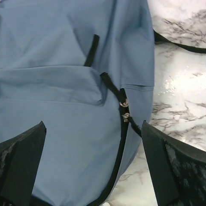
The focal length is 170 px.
**Need depth of the spot at pixel 138,125 from the camera. Reply in plain English.**
Looks like 234 mm.

**If I drew a straight line from the spot at pixel 158,89 to the straps seen at 201,49, how long would it be? Reply in plain English.**
approx 95 mm

**I'd like the distance from the camera to the straps seen at 201,49. Reply in plain English.**
The straps seen at 201,49 sits about 282 mm away.

